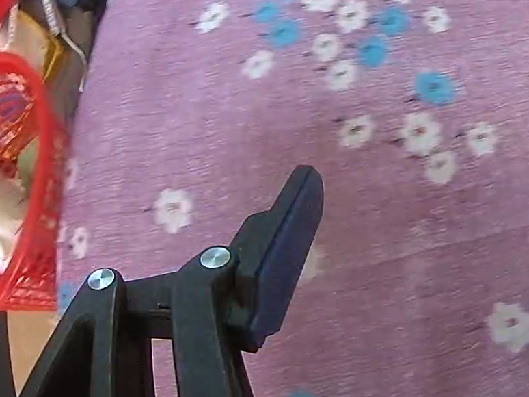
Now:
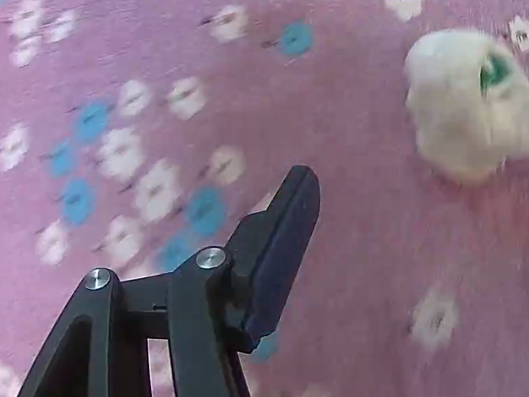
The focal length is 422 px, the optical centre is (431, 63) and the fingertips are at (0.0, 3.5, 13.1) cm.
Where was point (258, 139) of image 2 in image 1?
out of view
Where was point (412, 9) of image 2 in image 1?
out of view
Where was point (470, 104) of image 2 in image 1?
out of view
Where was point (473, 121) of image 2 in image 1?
out of view
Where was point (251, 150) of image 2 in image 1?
out of view
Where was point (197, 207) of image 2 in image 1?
[385, 19]
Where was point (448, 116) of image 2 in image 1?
out of view
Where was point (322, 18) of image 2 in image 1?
out of view
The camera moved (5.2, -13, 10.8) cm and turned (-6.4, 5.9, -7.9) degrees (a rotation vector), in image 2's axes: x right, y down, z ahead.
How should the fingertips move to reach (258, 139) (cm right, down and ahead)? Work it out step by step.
Match in image 1: out of view, so can't triangulate
Depth ≈ 18.0 cm
Right of the camera ≈ -8.0 cm
Down from the camera ≈ 3.5 cm
Offset = (right, down, depth) - fingertips = (-8.0, 3.5, 18.0) - (0.0, 3.5, 13.1) = (-8.0, 0.0, 4.9) cm
If I closed now, would that point be between the fingertips? no
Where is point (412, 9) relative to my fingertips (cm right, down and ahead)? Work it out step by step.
Match in image 1: out of view, so can't triangulate
Depth ≈ 22.9 cm
Right of the camera = (x - centre x) · depth / focal length = (412 - 431) · 22.9 / 422 = -1.0 cm
Down from the camera = (y - centre y) · depth / focal length = (9 - 63) · 22.9 / 422 = -2.9 cm
Offset = (right, down, depth) - fingertips = (-1.0, -2.9, 22.9) - (0.0, 3.5, 13.1) = (-1.0, -6.4, 9.8) cm
If I closed now, would that point be between the fingertips? no
